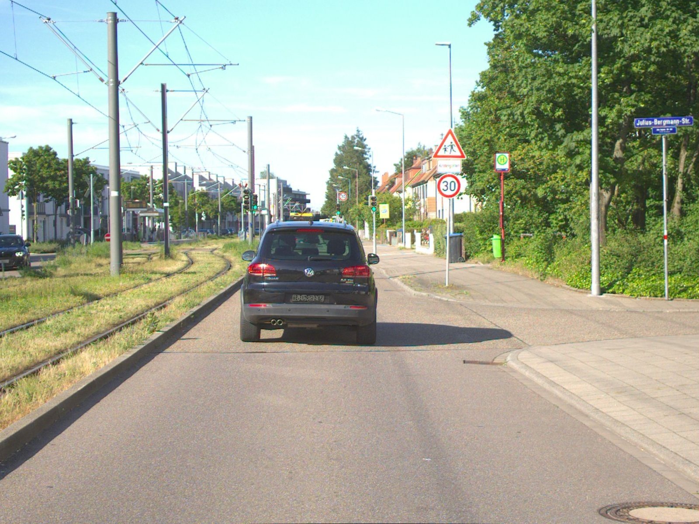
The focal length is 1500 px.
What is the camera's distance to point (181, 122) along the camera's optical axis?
6071 cm

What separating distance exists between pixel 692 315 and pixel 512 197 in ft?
85.9

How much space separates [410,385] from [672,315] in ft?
42.6

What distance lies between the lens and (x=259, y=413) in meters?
12.7

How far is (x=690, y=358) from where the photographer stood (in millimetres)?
16879

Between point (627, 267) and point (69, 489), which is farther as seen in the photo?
point (627, 267)

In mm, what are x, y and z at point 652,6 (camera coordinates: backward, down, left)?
(-30564, -5191, -6195)

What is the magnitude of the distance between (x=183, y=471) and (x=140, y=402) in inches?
144

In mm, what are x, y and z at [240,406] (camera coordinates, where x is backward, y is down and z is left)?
(-13120, 1261, 953)

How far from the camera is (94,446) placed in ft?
34.8

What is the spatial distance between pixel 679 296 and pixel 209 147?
50491mm

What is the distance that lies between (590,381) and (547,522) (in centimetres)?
738

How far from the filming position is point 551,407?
13726mm

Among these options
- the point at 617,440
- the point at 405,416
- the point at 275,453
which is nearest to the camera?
the point at 275,453

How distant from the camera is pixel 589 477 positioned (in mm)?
9713

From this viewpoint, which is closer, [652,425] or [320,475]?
[320,475]

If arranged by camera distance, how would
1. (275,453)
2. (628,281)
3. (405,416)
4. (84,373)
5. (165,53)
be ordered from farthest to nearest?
(165,53) → (628,281) → (84,373) → (405,416) → (275,453)

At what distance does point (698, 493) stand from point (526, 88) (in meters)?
27.7

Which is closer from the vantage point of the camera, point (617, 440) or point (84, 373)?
point (617, 440)

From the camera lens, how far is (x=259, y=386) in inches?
580

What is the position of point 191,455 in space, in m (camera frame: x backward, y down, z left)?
(-10.26, 1.32, 1.08)

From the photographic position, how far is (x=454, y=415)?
1278 cm

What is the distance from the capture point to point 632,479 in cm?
966
